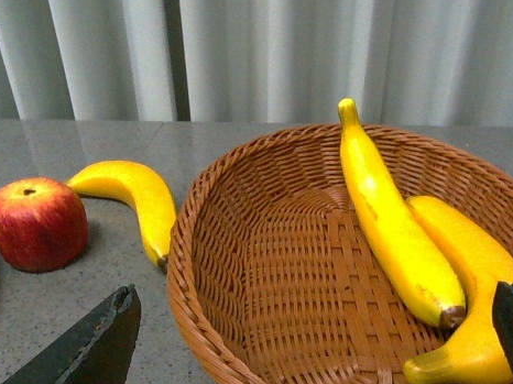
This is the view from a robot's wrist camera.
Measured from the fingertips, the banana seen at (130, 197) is 330 mm away.
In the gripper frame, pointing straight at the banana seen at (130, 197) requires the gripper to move down.
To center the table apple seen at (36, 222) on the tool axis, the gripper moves 180 mm to the left and 109 mm down.
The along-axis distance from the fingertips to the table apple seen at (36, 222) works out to 194 mm.
